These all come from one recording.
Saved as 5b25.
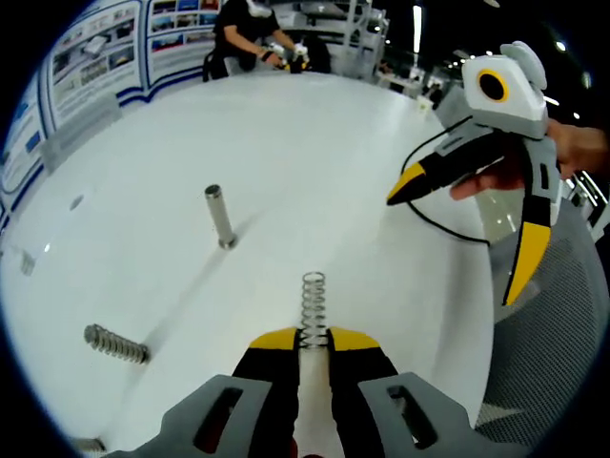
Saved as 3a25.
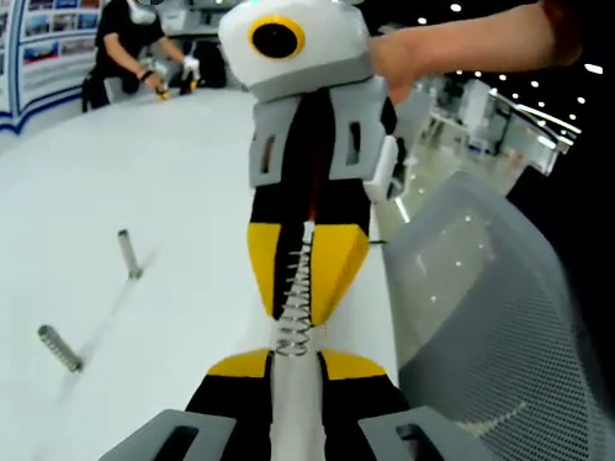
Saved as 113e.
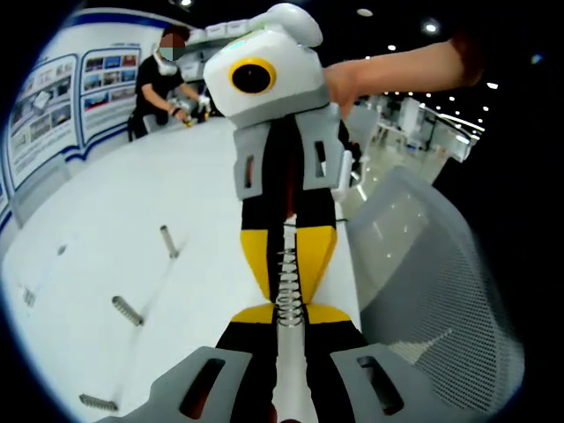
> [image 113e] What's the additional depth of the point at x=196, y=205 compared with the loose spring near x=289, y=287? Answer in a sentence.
The depth offset of the point at x=196, y=205 relative to the loose spring near x=289, y=287 is 250 millimetres.
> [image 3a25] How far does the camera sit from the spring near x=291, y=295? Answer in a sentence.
The estimated depth of the spring near x=291, y=295 from the camera is 122 millimetres.
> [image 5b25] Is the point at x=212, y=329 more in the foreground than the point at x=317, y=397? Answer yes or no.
no
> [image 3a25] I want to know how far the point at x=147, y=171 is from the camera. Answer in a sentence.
In camera coordinates, the point at x=147, y=171 has a depth of 415 millimetres.
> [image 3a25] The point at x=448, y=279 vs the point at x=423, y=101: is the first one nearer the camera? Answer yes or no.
yes
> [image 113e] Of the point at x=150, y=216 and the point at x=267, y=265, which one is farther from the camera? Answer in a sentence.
Measured from the camera, the farther of the point at x=267, y=265 and the point at x=150, y=216 is the point at x=150, y=216.
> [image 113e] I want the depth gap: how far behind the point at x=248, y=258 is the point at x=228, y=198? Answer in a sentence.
From the viewpoint, the point at x=228, y=198 is farther than the point at x=248, y=258 by approximately 279 millimetres.
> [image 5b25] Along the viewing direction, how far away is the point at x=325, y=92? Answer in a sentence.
The picture puts the point at x=325, y=92 at a depth of 609 millimetres.
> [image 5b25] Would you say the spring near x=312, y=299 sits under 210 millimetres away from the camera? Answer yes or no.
yes
